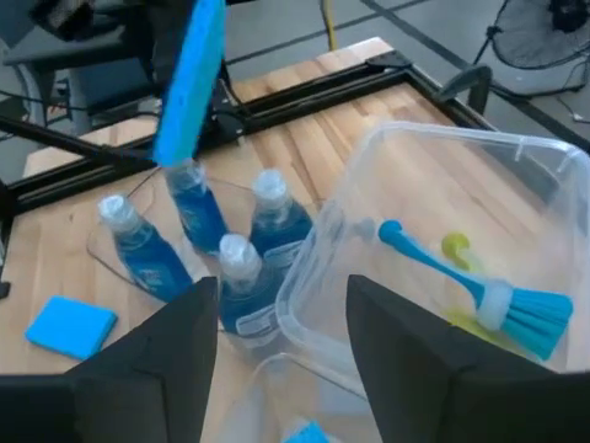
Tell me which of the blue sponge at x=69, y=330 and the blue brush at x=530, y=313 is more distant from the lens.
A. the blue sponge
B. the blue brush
A
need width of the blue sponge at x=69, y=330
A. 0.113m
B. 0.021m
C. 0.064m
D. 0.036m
C
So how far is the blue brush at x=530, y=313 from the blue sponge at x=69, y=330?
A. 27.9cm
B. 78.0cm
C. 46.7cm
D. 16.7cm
C
